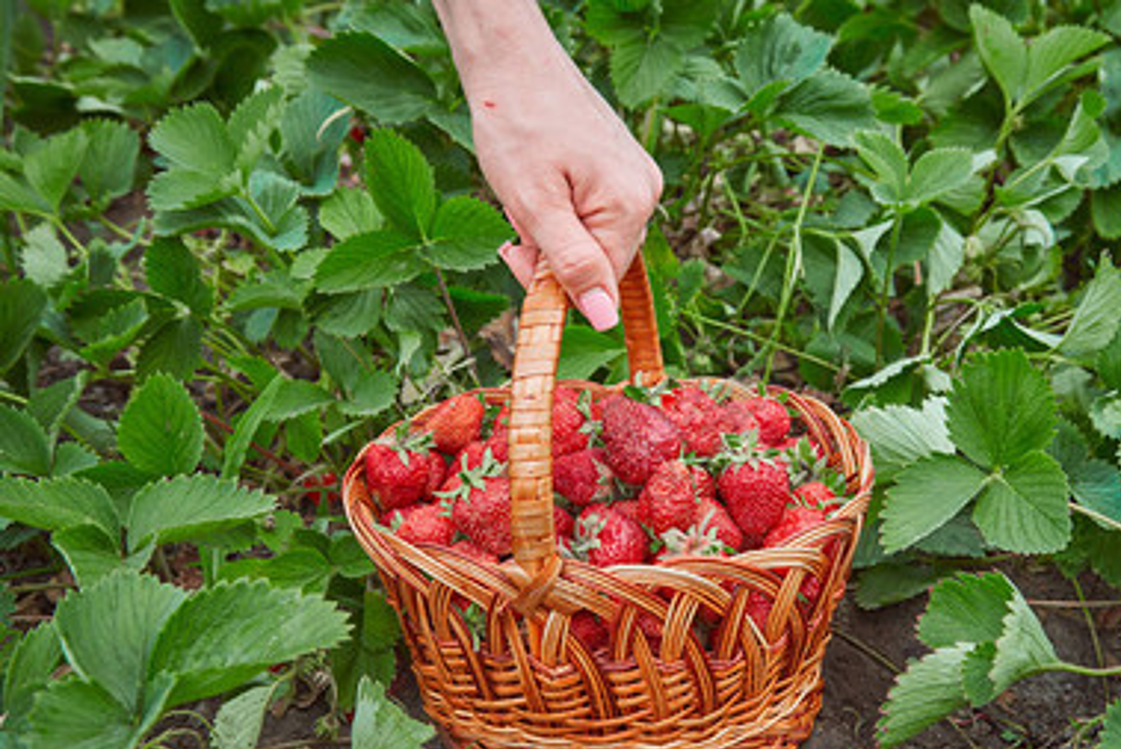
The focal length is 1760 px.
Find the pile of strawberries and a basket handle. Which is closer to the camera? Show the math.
Pile of strawberries: at (613, 478), depth ≈ 85.8 cm
Basket handle: at (539, 412), depth ≈ 75.2 cm
Compare the depths: 75.2 < 85.8
Closer: basket handle
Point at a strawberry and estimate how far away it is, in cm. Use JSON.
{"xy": [755, 489], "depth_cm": 83.0}
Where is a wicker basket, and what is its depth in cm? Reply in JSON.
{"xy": [622, 682], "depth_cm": 79.7}
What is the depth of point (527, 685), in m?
0.799
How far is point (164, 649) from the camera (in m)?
0.679
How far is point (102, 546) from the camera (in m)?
0.770
